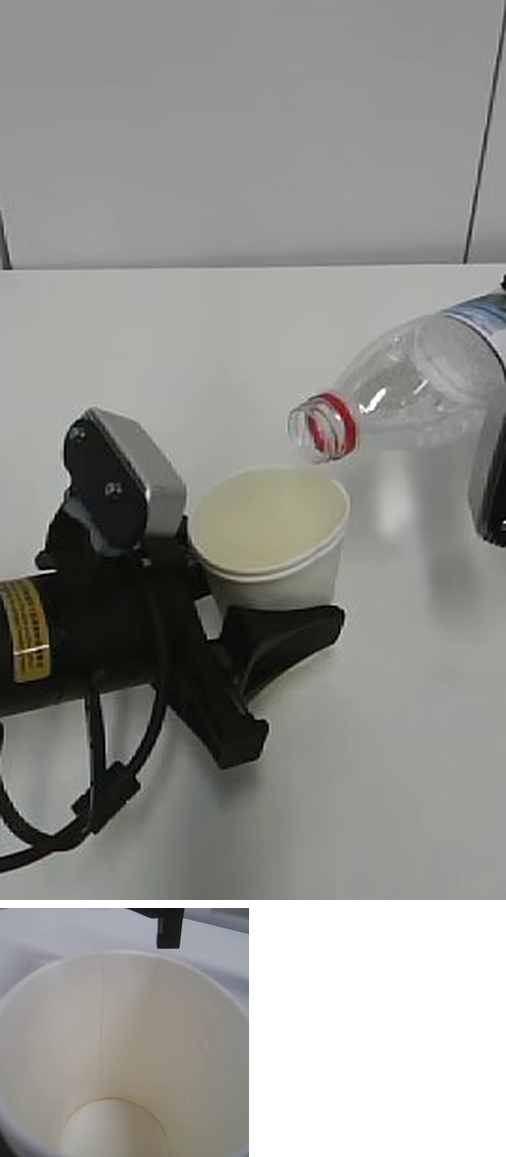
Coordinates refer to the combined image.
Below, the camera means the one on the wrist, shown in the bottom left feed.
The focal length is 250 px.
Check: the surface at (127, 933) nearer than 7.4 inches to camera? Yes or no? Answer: No.
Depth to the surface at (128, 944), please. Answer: 404 millimetres.
